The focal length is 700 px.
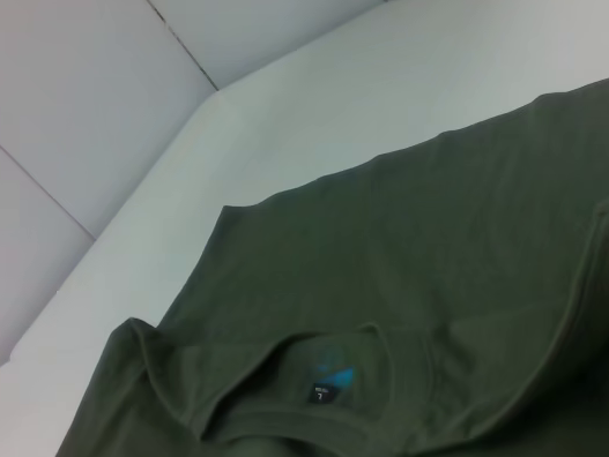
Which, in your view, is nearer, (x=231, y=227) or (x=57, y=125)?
(x=231, y=227)

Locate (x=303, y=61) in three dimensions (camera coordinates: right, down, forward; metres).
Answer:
(-0.002, -0.243, 1.025)

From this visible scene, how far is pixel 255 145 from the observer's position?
34.81 inches

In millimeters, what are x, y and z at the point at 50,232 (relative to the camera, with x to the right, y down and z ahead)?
(-354, 6, 970)

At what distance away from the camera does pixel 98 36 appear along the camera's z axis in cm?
106.1

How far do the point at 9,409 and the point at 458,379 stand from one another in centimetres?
54.8

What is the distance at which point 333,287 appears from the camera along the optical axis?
20.78 inches

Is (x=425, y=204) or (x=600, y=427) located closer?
(x=600, y=427)

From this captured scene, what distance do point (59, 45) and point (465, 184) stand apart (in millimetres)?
715

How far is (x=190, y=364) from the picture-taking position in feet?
1.870

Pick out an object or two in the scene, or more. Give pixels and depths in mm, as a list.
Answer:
- label [328,389]: 442 mm
- shirt [462,224]: 488 mm

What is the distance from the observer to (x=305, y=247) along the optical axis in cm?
60.3

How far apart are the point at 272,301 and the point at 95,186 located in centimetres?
55.9

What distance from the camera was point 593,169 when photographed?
1.471 ft

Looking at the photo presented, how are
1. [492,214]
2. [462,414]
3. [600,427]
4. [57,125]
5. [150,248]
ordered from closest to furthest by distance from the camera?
[600,427] < [462,414] < [492,214] < [150,248] < [57,125]

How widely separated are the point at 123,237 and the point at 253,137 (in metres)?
0.224

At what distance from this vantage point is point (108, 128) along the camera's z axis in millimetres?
1063

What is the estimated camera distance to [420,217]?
52.7cm
